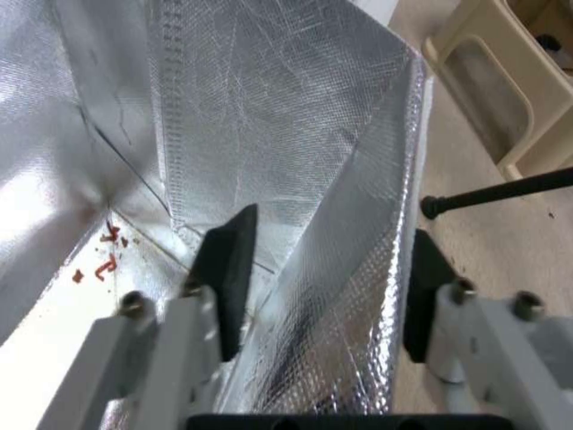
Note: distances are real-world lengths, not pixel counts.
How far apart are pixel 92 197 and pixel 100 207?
12 mm

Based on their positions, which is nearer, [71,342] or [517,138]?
[71,342]

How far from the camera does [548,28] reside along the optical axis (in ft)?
2.567

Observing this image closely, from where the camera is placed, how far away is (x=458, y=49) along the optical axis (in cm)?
64.5

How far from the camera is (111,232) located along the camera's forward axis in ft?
0.977

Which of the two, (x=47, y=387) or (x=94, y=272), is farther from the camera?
(x=94, y=272)

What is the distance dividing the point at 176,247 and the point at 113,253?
0.061m

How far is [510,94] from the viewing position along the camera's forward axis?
59.1 cm

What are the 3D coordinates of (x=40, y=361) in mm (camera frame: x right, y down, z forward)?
(-207, 90, 240)

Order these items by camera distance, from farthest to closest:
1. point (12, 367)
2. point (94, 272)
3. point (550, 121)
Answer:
1. point (550, 121)
2. point (94, 272)
3. point (12, 367)

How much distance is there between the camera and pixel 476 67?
61.2cm

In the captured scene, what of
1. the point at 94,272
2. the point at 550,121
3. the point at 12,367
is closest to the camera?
the point at 12,367

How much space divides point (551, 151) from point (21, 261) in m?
0.765

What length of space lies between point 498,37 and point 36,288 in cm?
78.7

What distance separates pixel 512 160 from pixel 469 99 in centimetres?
12.3

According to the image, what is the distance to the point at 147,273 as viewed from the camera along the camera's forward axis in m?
0.294

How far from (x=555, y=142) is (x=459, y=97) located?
6.71 inches

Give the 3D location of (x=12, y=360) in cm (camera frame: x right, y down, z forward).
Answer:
(-22.5, 8.8, 23.4)

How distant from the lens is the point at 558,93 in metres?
0.515

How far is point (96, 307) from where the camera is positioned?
269 millimetres

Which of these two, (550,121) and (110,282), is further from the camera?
(550,121)

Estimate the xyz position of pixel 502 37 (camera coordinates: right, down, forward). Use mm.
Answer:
(424, -266, 568)

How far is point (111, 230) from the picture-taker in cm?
29.8
